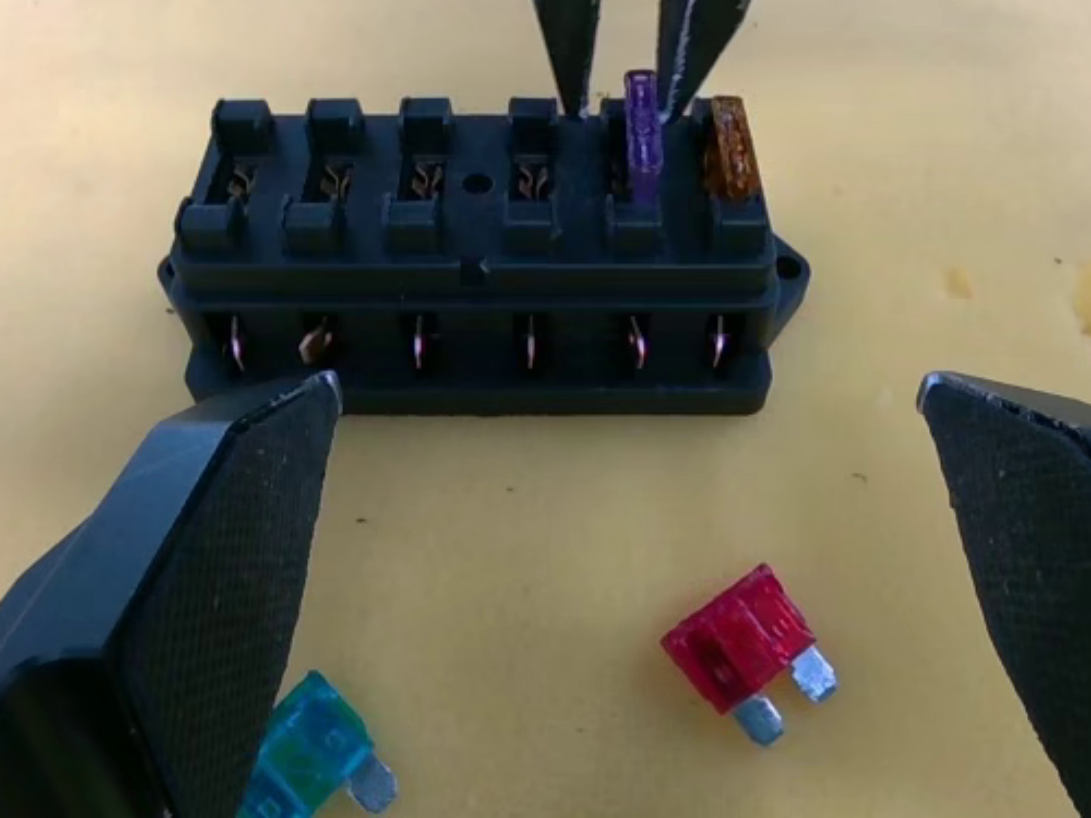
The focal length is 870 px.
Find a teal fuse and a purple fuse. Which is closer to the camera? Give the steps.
Teal fuse: pixel (304, 762), depth ≈ 11.1 cm
Purple fuse: pixel (640, 145), depth ≈ 13.1 cm
Depths: 11.1 < 13.1
Closer to the camera: teal fuse
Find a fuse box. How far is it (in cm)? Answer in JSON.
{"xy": [483, 278], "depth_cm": 13.5}
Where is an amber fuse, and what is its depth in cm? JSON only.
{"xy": [732, 153], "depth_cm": 13.4}
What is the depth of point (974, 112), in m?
0.190
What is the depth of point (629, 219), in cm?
12.9
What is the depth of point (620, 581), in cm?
12.9
